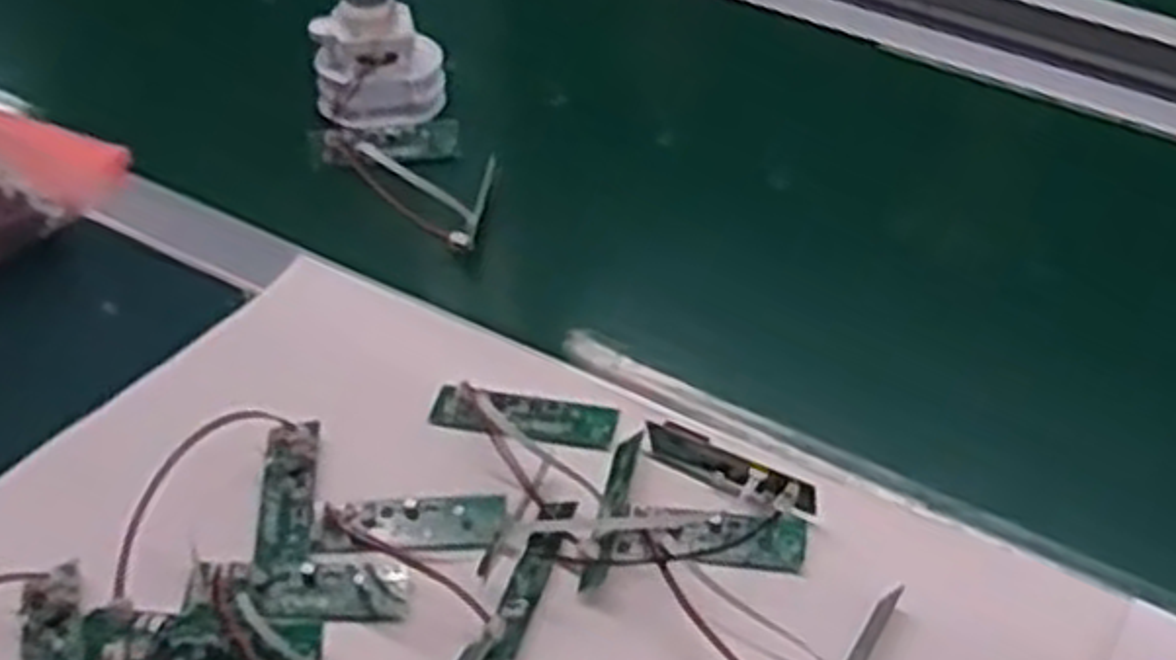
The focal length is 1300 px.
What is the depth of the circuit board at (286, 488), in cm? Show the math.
Opposite edges: (286, 421), (275, 571)
Real size ≈ 6.1 cm
Apparent size = √((286 - 275)² + (571 - 421)²) = 150 px
Depth = focal length · real size / apparent size = 1300 · 6.1 / 150 = 52.9 cm
